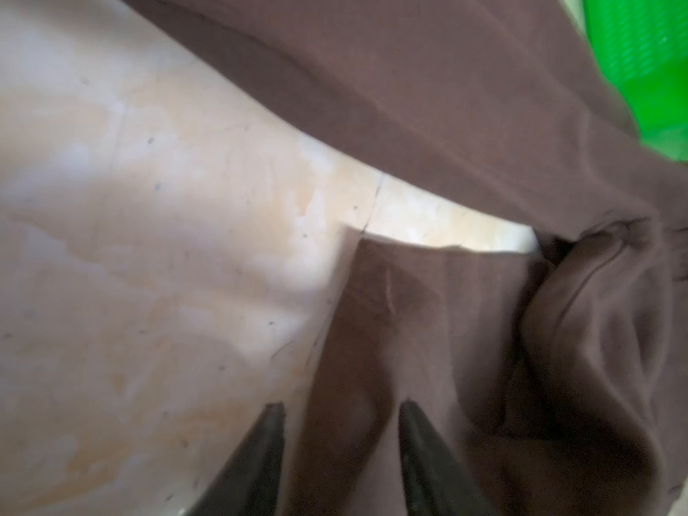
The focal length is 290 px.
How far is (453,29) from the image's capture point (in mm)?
144

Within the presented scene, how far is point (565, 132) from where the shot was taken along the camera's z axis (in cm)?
20.8

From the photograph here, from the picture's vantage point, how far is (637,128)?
0.985 feet

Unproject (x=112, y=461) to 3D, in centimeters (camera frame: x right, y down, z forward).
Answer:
(-6.8, 5.6, 8.4)

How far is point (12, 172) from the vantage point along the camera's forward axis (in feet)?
0.248

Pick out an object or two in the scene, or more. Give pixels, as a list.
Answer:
- trousers (437,313)

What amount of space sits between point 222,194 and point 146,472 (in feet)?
0.283

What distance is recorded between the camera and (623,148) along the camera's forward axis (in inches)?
10.07

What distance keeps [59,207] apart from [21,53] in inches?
1.57

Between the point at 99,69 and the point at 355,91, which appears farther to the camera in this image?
the point at 355,91

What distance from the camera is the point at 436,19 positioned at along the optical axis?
0.138 meters

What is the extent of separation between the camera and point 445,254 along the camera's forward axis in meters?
0.158

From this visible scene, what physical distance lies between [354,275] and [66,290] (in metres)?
0.097

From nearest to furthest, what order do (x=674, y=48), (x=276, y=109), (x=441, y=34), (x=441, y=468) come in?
(x=441, y=468), (x=276, y=109), (x=441, y=34), (x=674, y=48)

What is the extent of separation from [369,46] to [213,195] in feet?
0.285

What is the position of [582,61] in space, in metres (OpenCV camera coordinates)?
(0.200, -0.155, 0.245)

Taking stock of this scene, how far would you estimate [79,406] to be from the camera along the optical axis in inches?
3.19
